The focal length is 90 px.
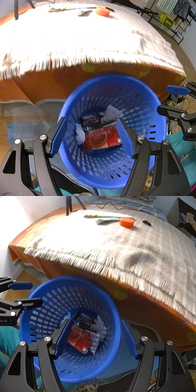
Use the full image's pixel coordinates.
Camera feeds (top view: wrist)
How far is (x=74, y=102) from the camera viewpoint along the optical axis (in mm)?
167

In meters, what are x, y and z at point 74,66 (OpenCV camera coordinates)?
(-0.036, -0.049, 0.137)

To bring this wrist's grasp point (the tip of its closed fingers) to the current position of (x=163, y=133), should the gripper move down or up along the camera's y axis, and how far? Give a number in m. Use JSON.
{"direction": "down", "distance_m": 0.059}

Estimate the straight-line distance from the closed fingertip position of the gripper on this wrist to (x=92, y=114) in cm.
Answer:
26.6

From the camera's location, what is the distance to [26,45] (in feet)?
0.367

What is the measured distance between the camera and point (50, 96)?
0.234 m

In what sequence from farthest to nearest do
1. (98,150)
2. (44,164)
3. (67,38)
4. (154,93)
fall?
(98,150)
(154,93)
(67,38)
(44,164)

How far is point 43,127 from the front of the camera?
34.5cm

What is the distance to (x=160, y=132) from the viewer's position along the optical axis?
191mm

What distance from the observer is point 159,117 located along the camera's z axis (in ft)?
0.664

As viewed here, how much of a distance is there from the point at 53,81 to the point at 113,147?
0.320 m

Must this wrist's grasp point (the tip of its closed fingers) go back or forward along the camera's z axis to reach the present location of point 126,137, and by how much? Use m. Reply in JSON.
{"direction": "back", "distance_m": 0.048}

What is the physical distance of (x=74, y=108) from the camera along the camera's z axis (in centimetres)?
19.4

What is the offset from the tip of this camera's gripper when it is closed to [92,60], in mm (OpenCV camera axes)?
(2, -87, 3)

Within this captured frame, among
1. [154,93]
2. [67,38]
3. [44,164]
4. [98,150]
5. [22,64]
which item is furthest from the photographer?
[98,150]

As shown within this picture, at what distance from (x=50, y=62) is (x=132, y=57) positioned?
0.490 ft

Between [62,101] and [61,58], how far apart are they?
18.7 centimetres

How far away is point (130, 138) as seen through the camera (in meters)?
0.077

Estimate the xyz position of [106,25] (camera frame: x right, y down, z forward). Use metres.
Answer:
(0.027, -0.181, 0.183)

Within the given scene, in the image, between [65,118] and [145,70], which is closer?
[65,118]

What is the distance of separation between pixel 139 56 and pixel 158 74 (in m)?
0.094

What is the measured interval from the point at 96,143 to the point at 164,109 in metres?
0.274

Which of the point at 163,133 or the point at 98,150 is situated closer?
the point at 163,133

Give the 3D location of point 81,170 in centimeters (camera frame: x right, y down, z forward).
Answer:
(-2.8, 14.0, 13.7)

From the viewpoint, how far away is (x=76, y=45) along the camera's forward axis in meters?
0.135

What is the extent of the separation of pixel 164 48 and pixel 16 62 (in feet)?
1.440
